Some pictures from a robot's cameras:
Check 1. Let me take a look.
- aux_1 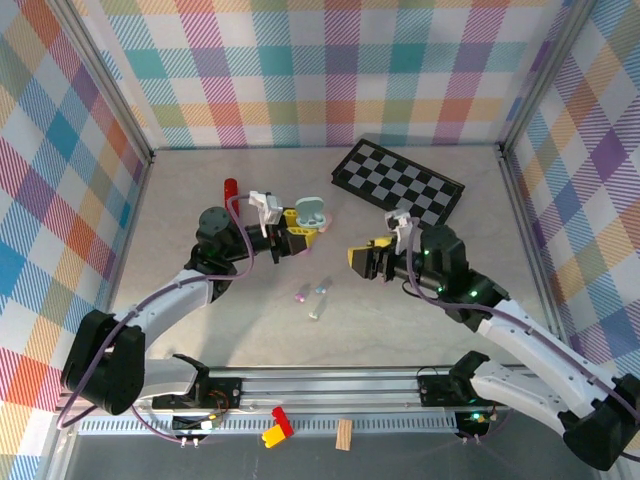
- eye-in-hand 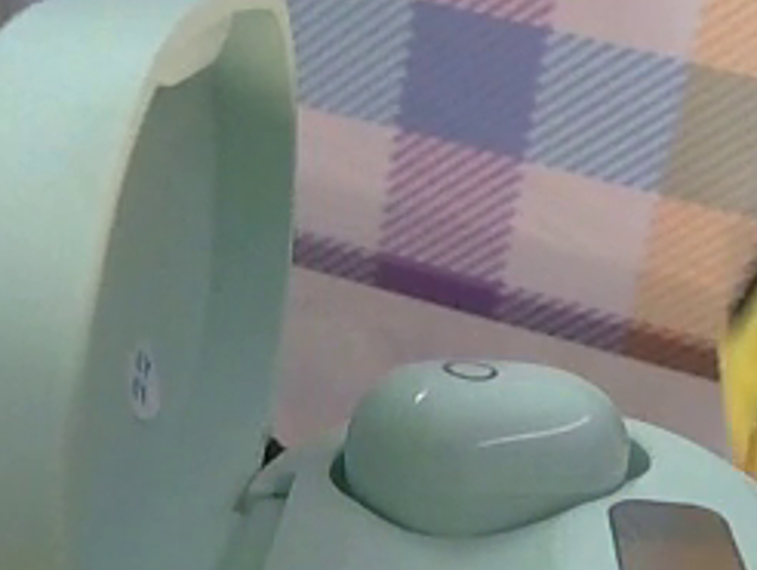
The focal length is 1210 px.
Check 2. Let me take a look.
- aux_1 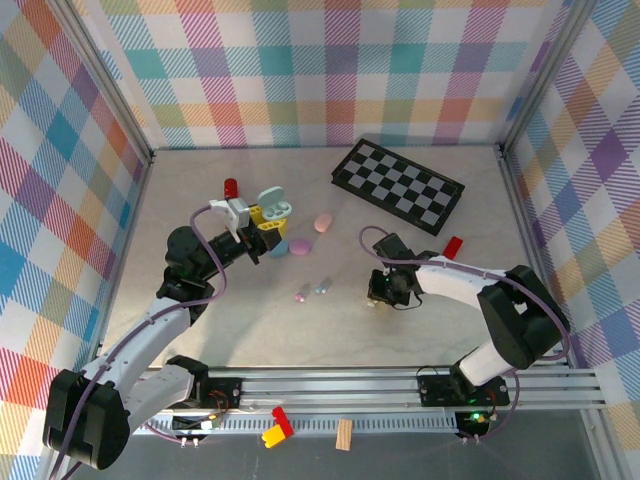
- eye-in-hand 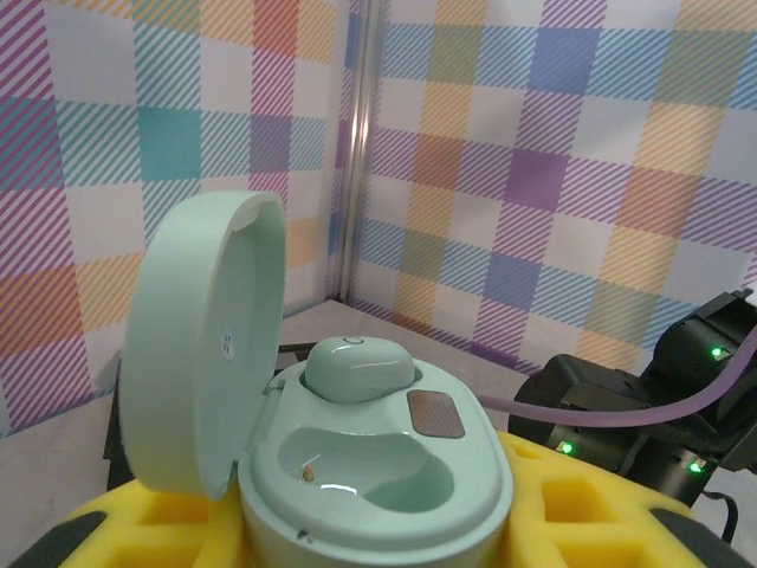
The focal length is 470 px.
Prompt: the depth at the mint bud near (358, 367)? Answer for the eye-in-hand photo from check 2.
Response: ~8.2 cm

